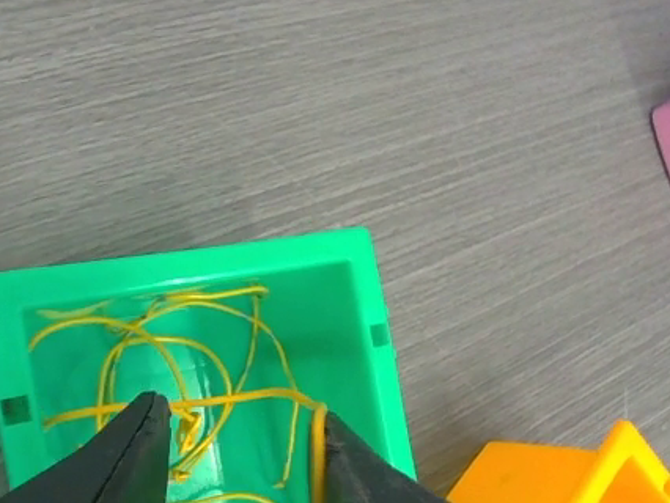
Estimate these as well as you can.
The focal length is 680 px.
How far is the green bin located at x=172, y=266 from my fingertips? Round it. 0.06 m in a straight line.
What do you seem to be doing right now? I seem to be picking up or putting down a yellow rubber band or cord with my gripper.
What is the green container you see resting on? It is resting on a grey surface with a wood-like grain.
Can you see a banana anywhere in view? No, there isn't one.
